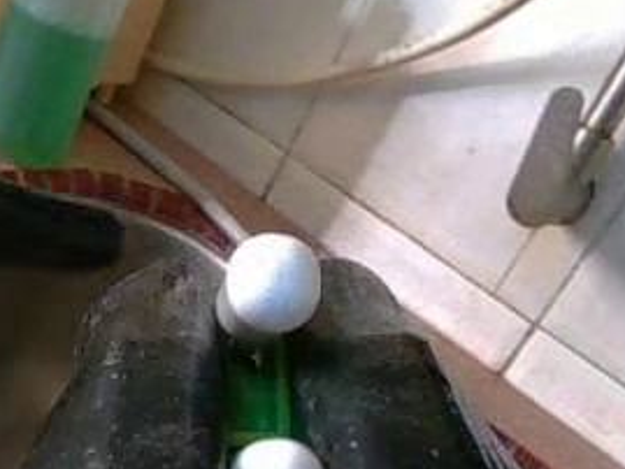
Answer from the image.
Do you think the surface at x=568, y=49 or the surface at x=131, y=124 is closer to the camera? -> the surface at x=568, y=49
30 inches: is the surface at x=282, y=40 farther than that from the camera? Write 1 for yes and 0 for no. -> 0
What is the depth value of the surface at x=177, y=47 (inches)? -> 25.5 inches
Estimate depth: the surface at x=163, y=45. Answer in inches. -> 25.7 inches
Estimate the distance that separates the surface at x=177, y=47 and the surface at x=282, y=40. Answer in inches. -> 3.3 inches
Is the surface at x=447, y=175 nearer to the camera than the surface at x=142, y=63, or the other way round? -> the surface at x=447, y=175
